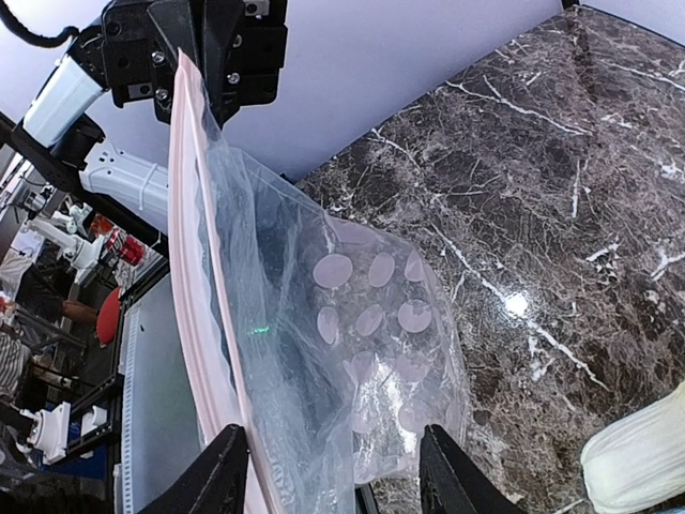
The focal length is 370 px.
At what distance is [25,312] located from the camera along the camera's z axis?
6.728 feet

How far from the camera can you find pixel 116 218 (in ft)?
2.121

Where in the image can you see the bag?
(364, 321)

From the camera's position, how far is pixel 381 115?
2.165ft

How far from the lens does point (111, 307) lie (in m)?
1.620

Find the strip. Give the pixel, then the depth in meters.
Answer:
[198,268], 0.097 meters

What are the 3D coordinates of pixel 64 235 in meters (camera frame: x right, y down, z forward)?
(-0.936, -0.080, 1.044)

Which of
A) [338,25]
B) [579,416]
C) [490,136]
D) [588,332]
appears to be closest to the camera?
[579,416]

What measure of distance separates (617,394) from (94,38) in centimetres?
52.1

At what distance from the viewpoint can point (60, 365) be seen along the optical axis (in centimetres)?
246.0

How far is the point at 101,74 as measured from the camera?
24.4 cm

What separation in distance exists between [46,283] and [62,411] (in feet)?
6.634

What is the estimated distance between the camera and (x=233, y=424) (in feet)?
0.296

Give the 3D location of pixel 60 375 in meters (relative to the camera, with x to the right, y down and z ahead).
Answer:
(-2.003, 0.863, 2.088)

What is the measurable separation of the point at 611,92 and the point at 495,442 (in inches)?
18.58

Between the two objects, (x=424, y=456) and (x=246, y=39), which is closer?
(x=424, y=456)

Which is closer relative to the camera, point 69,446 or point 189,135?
point 189,135

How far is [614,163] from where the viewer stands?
0.330 meters

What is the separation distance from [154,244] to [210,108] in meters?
0.678
